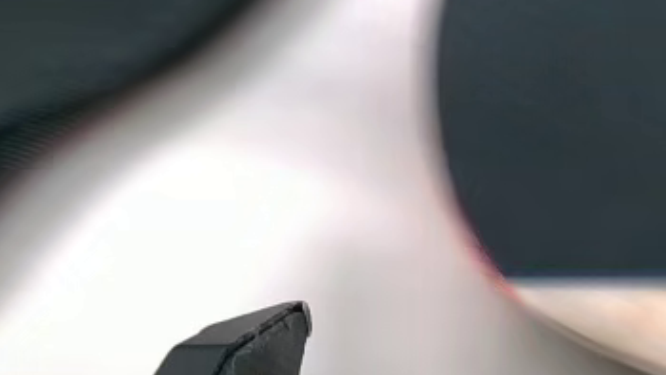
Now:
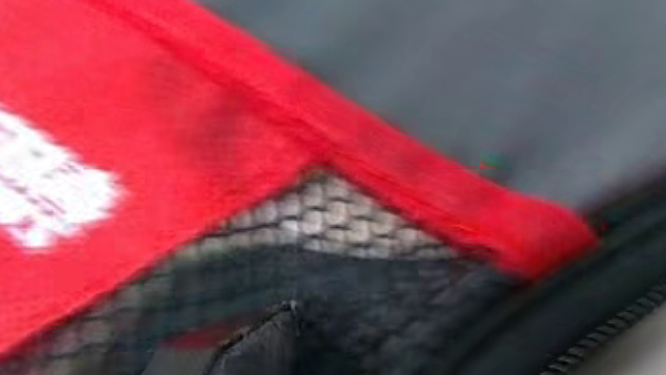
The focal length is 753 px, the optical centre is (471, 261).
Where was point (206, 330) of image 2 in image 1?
on the gripper
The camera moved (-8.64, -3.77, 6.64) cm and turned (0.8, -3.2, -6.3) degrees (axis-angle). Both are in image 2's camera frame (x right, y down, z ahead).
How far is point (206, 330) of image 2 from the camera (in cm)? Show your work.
Same point in image 1: it moves with the camera, so can't triangulate
Estimated depth ≈ 8.6 cm
